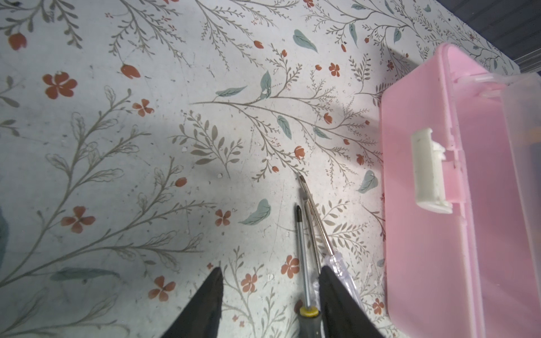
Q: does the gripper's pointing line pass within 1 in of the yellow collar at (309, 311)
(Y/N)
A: N
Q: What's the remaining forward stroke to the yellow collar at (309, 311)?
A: 0.8 in
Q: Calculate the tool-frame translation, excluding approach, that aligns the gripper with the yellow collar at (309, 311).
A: right 1.2 in and down 2.6 in
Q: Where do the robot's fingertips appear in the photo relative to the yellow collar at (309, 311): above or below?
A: above
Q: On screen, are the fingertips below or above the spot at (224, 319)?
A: above
